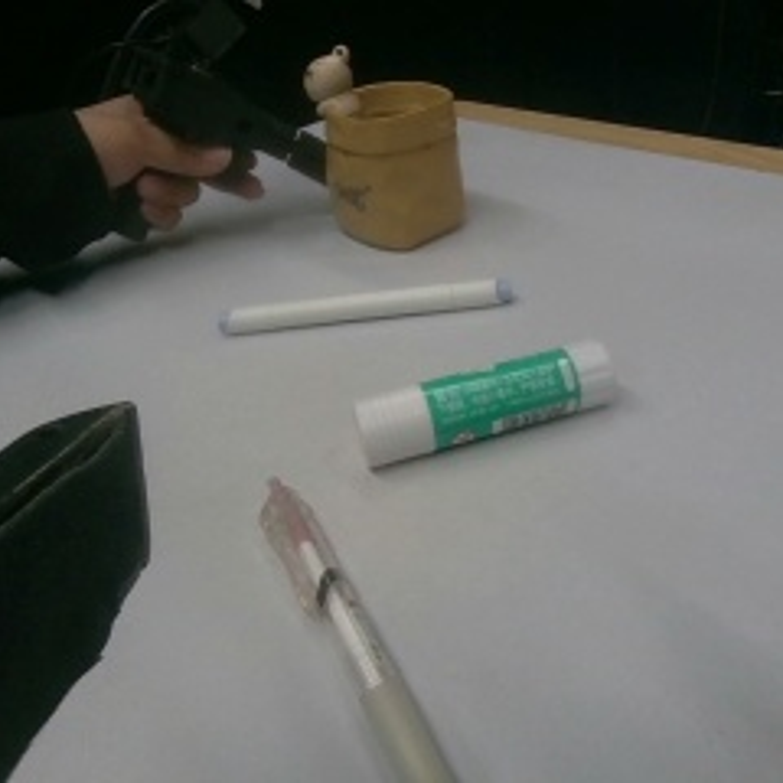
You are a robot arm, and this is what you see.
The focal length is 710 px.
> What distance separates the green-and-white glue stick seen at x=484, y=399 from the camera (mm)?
approximately 253 millimeters
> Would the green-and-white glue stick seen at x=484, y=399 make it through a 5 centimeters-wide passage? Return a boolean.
true
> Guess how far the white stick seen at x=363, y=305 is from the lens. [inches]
approximately 13.6 inches
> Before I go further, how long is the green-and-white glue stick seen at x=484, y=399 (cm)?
approximately 9.5 centimeters
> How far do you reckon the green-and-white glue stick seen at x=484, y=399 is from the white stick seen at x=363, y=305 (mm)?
approximately 115 millimeters
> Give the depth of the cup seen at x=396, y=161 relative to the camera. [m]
approximately 0.384 meters
